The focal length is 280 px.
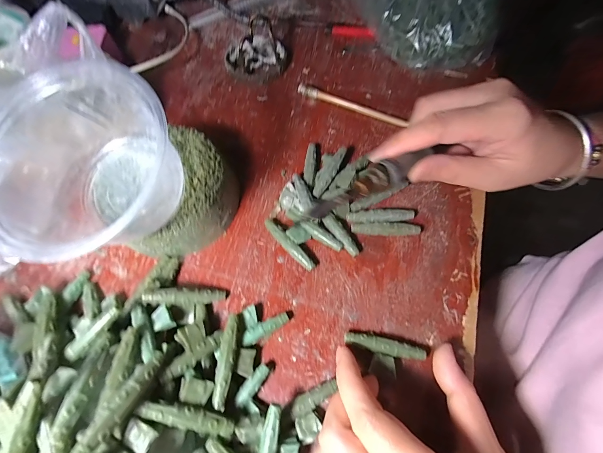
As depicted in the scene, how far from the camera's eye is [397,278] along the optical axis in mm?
223

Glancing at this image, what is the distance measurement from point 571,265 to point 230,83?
381mm

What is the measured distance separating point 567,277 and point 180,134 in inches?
13.98

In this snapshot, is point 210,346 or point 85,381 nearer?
point 85,381

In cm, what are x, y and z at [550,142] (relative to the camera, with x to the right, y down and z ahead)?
(16.9, -5.7, 18.8)

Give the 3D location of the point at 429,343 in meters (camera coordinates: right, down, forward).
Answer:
(0.093, 0.086, 0.203)

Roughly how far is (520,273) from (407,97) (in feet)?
0.78

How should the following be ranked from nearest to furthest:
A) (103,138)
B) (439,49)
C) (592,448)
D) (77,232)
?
(592,448), (103,138), (77,232), (439,49)

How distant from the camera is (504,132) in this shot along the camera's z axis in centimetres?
17.9

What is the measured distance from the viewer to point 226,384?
17.6 cm

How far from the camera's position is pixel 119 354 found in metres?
0.17

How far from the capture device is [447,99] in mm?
195

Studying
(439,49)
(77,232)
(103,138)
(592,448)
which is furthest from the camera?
(439,49)

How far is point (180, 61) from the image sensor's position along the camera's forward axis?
1.084 ft

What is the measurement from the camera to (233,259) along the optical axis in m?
0.23

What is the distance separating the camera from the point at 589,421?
15.4cm

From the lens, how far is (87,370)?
15.8 cm

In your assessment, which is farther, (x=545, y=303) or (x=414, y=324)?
(x=545, y=303)

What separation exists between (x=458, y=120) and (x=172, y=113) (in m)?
0.27

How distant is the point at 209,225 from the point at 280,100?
0.541 ft

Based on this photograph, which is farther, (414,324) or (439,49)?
(439,49)

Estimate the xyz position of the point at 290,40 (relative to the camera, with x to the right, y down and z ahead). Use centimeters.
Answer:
(-1.3, -22.5, 33.9)

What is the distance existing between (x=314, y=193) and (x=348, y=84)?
15.6 cm
